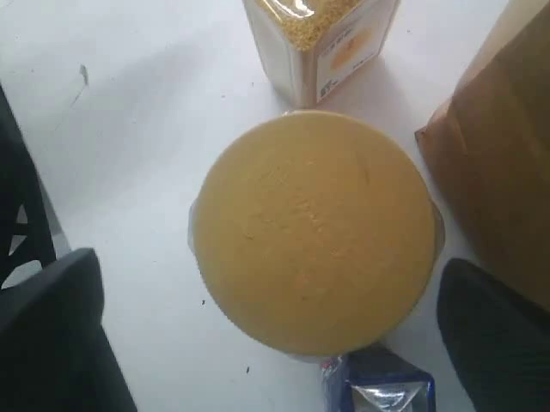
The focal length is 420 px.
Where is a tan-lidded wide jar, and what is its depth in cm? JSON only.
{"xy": [314, 231], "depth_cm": 15.2}
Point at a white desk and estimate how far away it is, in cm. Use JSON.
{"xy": [130, 130], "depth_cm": 34.1}
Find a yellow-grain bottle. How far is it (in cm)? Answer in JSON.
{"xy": [321, 39], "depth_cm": 20.9}
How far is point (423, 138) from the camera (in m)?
0.30
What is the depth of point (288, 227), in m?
0.15
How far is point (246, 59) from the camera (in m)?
0.34
